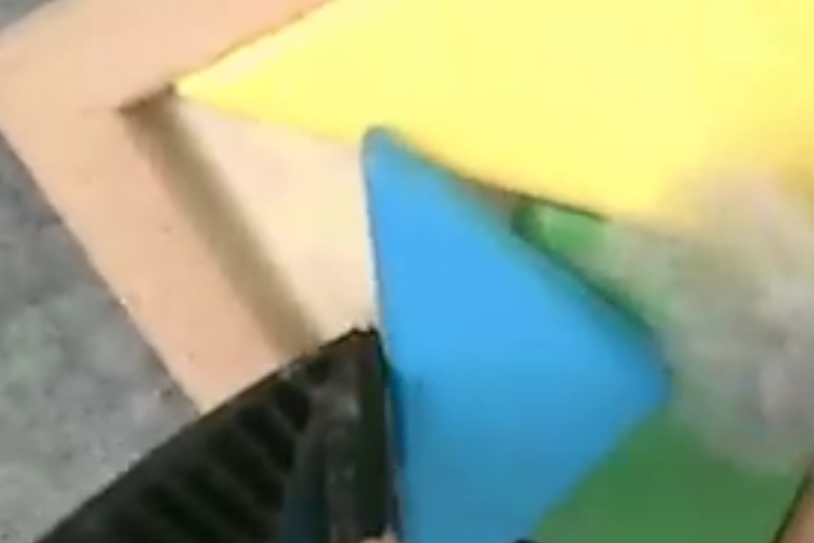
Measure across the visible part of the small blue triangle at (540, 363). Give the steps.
Actual span ~ 2.4 cm
Endpoints: (391, 379), (658, 351)
Apparent span = sqrt((658 - 391)**2 + (379 - 351)**2) = 268 px
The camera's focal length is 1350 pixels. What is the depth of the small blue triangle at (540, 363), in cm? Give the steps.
Distance = focal length * actual span / apparent span = 1350 * 2.4 / 268 = 12.1 cm
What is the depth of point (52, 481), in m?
0.140
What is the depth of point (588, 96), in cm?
12.0
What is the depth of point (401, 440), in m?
0.124
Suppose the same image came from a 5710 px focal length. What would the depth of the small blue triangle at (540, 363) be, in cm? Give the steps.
Distance = focal length * actual span / apparent span = 5710 * 2.4 / 268 = 51.1 cm
